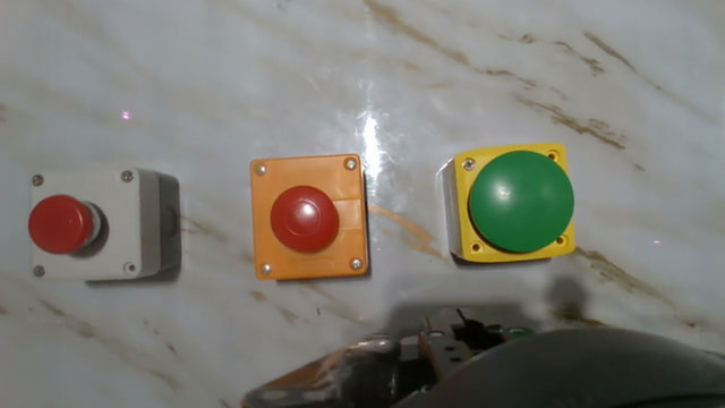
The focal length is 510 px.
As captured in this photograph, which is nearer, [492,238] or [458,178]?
[492,238]

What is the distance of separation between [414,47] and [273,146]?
0.434 feet

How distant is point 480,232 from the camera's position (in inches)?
12.67

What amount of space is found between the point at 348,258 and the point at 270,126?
0.133 meters

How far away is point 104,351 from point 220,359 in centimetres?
8.8

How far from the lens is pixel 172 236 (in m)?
0.377

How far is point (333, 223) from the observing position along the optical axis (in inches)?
12.22

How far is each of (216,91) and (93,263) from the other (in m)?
0.154

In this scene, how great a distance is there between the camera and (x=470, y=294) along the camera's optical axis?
1.278 ft

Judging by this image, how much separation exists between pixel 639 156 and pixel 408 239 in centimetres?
18.6

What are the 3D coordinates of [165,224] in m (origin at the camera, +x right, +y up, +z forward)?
(-0.145, -0.012, 0.366)

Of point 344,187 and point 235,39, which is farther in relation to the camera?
point 235,39

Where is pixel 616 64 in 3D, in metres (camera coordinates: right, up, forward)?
(0.188, 0.109, 0.392)

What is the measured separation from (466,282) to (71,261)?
0.270 m

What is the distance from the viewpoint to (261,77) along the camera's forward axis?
15.58 inches

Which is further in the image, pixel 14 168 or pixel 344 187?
pixel 14 168

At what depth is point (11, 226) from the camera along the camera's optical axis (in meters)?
0.395

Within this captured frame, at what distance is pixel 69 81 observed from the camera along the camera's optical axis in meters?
0.398

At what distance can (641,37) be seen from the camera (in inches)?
15.42

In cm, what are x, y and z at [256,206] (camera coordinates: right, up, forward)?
(-7.3, 0.0, 32.9)

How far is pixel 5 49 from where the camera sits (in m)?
0.399
